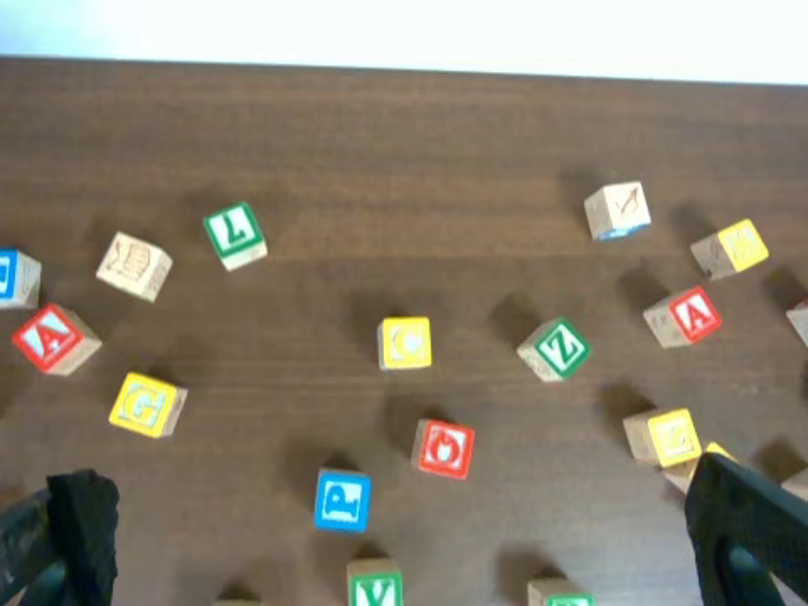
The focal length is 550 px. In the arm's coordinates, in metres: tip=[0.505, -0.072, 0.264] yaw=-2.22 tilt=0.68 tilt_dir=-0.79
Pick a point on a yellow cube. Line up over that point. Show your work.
Yellow cube: at (404, 342)
Going straight down, the gripper lands at: (334, 443)
Error right in the image ≈ 0.041 m
Error up in the image ≈ 0.064 m
Image right, in the arm's axes = (cos(yaw), sin(yaw)) = (cos(-2.22), sin(-2.22)) = (-0.605, -0.797)
Image up, in the arm's axes = (-sin(yaw), cos(yaw)) = (0.797, -0.605)
Move = error right × image right + error up × image up = 0.041 × (-0.605, -0.797) + 0.064 × (0.797, -0.605) = (0.026, -0.071) m
Goal = tip + move = (0.505, -0.072) + (0.026, -0.071) = (0.531, -0.143) m
Length of the move = √(0.026² + (-0.071)²) = 0.076 m
Already lined up (within 0.02 m)? 0.076 ≥ 0.02, so no
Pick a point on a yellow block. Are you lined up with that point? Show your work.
Yellow block: at (145, 396)
Going straight down, the gripper lands at: (334, 443)
Error right in the image ≈ -0.115 m
Error up in the image ≈ 0.027 m
Image right, in the arm's axes = (cos(yaw), sin(yaw)) = (cos(-2.22), sin(-2.22)) = (-0.605, -0.797)
Image up, in the arm's axes = (-sin(yaw), cos(yaw)) = (0.797, -0.605)
Move = error right × image right + error up × image up = -0.115 × (-0.605, -0.797) + 0.027 × (0.797, -0.605) = (0.091, 0.075) m
Goal = tip + move = (0.505, -0.072) + (0.091, 0.075) = (0.596, 0.003) m
Length of the move = √(0.091² + 0.075²) = 0.118 m
Lined up (within 0.02 m)? 0.118 ≥ 0.02, so no
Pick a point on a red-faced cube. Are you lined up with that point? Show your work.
Red-faced cube: at (441, 457)
Going straight down, the gripper lands at: (334, 443)
Error right in the image ≈ 0.065 m
Error up in the image ≈ -0.006 m
Image right, in the arm's axes = (cos(yaw), sin(yaw)) = (cos(-2.22), sin(-2.22)) = (-0.605, -0.797)
Image up, in the arm's axes = (-sin(yaw), cos(yaw)) = (0.797, -0.605)
Move = error right × image right + error up × image up = 0.065 × (-0.605, -0.797) + (-0.006) × (0.797, -0.605) = (-0.044, -0.048) m
Goal = tip + move = (0.505, -0.072) + (-0.044, -0.048) = (0.461, -0.120) m
Length of the move = √((-0.044)² + (-0.048)²) = 0.065 m
Lined up (within 0.02 m)? 0.065 ≥ 0.02, so no
